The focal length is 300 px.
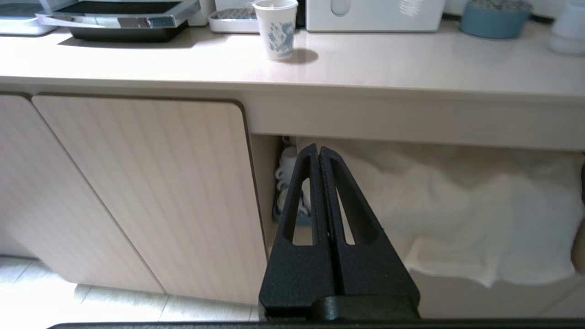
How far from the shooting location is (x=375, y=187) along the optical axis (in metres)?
0.776

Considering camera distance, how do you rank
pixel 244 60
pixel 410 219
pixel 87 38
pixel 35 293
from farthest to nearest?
1. pixel 35 293
2. pixel 410 219
3. pixel 87 38
4. pixel 244 60

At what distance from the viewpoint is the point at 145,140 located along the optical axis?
590 millimetres

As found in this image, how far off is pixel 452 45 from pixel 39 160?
926 mm

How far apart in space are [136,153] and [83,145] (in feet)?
0.387

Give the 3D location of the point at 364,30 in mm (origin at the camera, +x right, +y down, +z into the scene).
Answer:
(154, -296, 643)

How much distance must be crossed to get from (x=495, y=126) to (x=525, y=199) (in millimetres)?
350

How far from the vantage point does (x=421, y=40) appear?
607mm

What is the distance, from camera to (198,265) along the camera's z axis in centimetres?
91.9

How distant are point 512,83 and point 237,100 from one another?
44.1cm

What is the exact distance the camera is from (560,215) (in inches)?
28.83

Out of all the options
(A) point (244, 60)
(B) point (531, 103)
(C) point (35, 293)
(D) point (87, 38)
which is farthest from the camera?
(C) point (35, 293)

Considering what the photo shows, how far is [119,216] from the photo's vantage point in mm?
792

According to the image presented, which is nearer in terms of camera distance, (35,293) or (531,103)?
(531,103)

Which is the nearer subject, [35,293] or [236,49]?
[236,49]

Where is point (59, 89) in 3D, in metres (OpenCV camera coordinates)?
(-0.431, -0.144, 0.549)

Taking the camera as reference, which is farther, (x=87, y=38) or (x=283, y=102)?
(x=87, y=38)

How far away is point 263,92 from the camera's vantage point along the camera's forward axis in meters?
0.498

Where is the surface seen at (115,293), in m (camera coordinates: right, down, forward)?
(-0.691, 0.490, 1.154)

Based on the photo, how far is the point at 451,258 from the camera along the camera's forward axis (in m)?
0.776

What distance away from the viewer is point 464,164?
74.7cm

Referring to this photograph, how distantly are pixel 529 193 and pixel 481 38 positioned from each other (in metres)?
0.385

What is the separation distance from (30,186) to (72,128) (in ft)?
1.001
